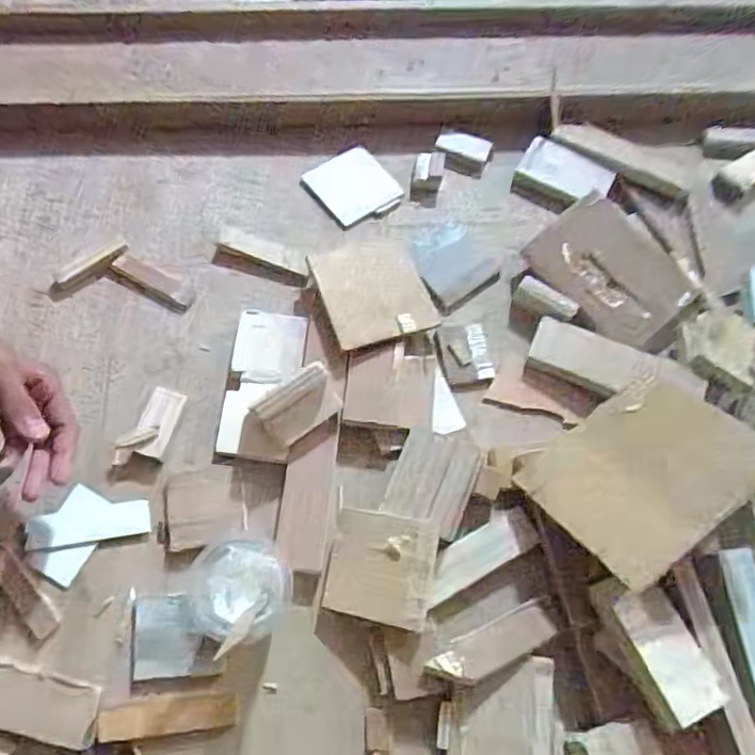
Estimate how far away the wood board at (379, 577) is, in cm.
50.1
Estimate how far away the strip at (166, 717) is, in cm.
47.5
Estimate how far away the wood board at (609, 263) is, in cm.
62.2
